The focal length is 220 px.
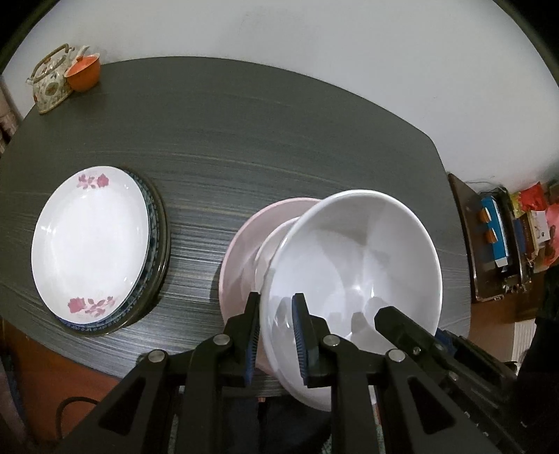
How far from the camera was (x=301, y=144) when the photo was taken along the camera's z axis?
28.7 centimetres

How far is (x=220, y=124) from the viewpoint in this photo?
0.857 feet

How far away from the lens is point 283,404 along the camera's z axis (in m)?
0.194

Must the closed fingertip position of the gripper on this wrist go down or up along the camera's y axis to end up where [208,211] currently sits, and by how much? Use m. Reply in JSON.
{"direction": "up", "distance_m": 0.066}

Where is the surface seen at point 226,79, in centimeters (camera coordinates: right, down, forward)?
(-9.0, -28.5, 29.5)

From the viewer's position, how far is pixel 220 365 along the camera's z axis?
66mm

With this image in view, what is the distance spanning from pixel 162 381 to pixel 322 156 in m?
0.310

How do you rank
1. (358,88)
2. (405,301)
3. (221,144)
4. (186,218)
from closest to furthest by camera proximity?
(405,301) < (186,218) < (221,144) < (358,88)

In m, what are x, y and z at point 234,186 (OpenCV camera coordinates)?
(-0.049, -0.062, 0.240)

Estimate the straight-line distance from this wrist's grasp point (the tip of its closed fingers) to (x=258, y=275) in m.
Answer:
0.020

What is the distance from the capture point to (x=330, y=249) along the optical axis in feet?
0.458

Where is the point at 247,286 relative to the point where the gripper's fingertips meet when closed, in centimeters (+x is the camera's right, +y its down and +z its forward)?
(-1.9, -0.4, 0.9)

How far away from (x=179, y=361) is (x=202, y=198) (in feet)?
0.626

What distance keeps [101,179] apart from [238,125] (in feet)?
0.639

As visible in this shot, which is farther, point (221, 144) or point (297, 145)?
point (297, 145)

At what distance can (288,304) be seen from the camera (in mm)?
132

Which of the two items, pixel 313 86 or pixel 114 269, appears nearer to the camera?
pixel 114 269

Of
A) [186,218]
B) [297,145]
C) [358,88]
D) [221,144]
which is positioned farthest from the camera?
[358,88]

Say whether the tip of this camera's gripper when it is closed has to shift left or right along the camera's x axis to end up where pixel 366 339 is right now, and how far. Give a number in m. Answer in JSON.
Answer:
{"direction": "right", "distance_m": 0.066}

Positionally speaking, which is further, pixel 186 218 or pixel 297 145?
pixel 297 145

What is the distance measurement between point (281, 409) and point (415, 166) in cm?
48.8

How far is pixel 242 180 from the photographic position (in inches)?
9.66

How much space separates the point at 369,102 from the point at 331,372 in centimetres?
53.8

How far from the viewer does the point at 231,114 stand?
272 mm

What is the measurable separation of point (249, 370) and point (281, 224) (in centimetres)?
10.7

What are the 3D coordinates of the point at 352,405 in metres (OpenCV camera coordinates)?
(0.021, 0.046, 0.044)

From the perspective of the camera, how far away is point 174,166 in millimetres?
227
